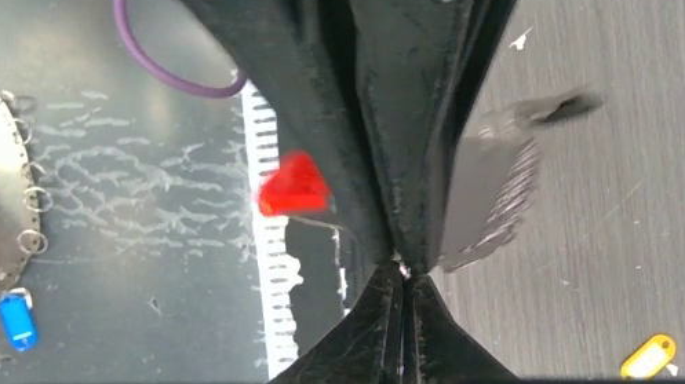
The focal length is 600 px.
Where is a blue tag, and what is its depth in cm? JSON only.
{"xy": [15, 303], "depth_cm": 50.9}
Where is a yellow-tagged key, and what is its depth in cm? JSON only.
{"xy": [652, 357], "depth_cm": 45.5}
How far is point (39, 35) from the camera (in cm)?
51.1
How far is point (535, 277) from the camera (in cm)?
46.9
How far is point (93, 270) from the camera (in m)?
0.507
